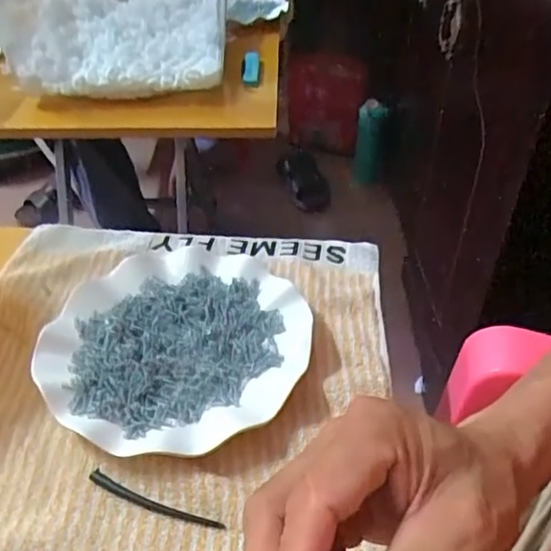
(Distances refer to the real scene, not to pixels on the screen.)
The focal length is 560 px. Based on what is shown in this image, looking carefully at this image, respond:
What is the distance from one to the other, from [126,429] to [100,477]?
31mm

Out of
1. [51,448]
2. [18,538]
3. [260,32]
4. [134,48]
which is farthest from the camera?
[260,32]

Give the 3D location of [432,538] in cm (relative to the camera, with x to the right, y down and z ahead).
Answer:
(5.7, 9.5, 20.3)

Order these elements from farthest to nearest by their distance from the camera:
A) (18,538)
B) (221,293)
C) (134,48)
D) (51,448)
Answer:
(134,48) > (221,293) > (51,448) > (18,538)

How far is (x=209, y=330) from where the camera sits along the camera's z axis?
41.2 cm

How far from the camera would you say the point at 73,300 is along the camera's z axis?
0.421 meters

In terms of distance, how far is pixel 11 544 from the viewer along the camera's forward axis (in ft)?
1.017

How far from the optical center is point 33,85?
71.7cm

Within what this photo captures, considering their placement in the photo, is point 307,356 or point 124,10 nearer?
point 307,356

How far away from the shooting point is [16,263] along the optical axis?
1.596 feet

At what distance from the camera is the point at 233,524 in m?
0.315

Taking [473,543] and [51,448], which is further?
[51,448]

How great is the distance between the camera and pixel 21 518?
0.321 metres

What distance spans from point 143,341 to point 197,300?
54 mm

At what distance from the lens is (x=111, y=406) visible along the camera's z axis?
1.163 feet

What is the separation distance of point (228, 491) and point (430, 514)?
0.148 metres

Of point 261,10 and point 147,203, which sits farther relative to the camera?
point 147,203

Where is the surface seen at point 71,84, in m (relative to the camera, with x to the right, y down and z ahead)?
(-0.261, -0.244, 0.718)

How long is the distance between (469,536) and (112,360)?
25.7 centimetres

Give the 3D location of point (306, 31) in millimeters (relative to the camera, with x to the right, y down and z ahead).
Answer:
(62, -478, 1098)

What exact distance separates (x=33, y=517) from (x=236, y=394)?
0.452 ft

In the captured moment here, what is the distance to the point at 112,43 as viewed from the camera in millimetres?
777

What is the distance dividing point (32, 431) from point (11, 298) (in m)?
0.137
